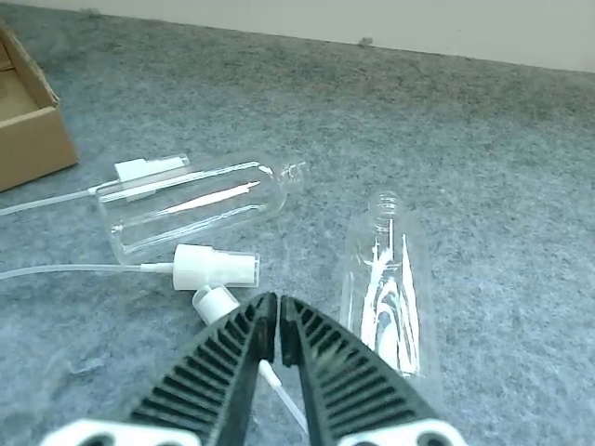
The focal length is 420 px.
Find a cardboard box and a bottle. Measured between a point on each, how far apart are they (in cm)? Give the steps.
Cardboard box: pixel (35, 144), depth ≈ 23.9 cm
Bottle: pixel (387, 308), depth ≈ 21.1 cm
Difference in the image plane ≈ 21.4 cm
Depth difference = 23.9 - 21.1 = 2.8 cm
Straight-line distance = √(difference in the image plane² + depth difference²) = √(21.4² + 2.8²) = 21.6 cm
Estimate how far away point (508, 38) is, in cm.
38.3
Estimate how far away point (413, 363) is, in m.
0.193
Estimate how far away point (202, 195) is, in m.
0.256
